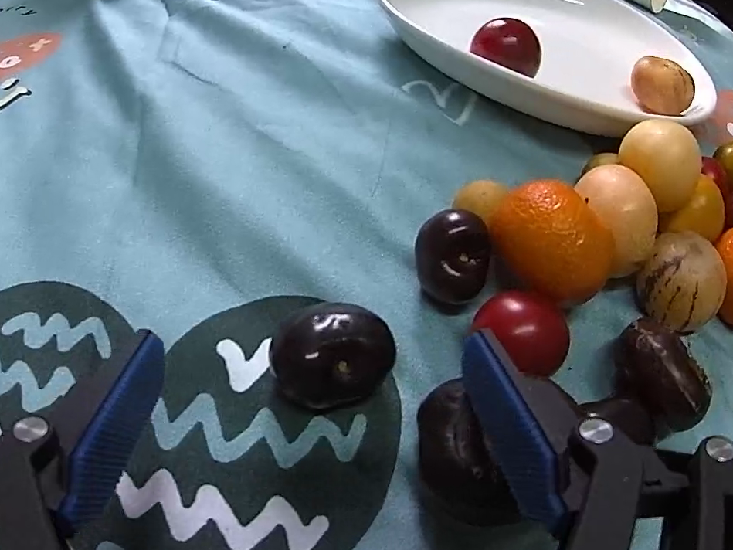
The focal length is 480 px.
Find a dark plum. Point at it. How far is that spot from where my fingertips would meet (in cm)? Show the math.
Where the fingertips would meet: at (310, 331), depth ≈ 13.1 cm
Dark plum: at (333, 354), depth ≈ 12.4 cm
Forward = object depth - fingertip depth = 12.4 - 13.1 = -0.7 cm
Right of the fingertips ≈ 0.6 cm
Down from the fingertips ≈ 0.5 cm
Straight-line distance = √(forward² + right² + down²) = √((-0.7)² + 0.6² + 0.5²) = 1.0 cm
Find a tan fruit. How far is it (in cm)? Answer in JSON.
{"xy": [663, 85], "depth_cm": 22.7}
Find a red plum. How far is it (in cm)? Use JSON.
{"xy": [504, 45], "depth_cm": 24.0}
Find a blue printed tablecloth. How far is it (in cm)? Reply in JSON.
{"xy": [197, 150], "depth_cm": 21.4}
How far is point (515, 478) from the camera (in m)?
0.076
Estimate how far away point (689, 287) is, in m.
0.134
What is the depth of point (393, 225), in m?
0.187
